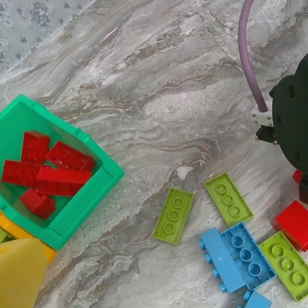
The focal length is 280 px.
> Find the depth of the red brick at (299, 224).
A) 108 cm
B) 29 cm
C) 207 cm
D) 56 cm
B
> The red brick at (299, 224): left or right of the hand?
A) left
B) right
B
